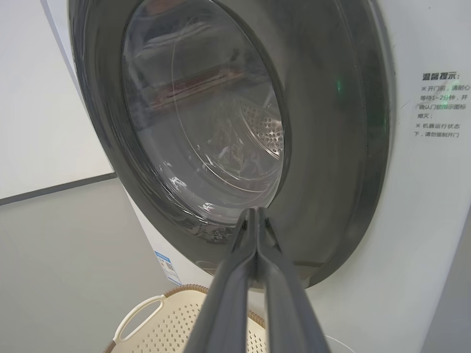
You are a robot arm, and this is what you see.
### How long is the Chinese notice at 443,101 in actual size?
4.5 centimeters.

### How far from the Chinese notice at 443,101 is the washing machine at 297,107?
9.6 centimeters.

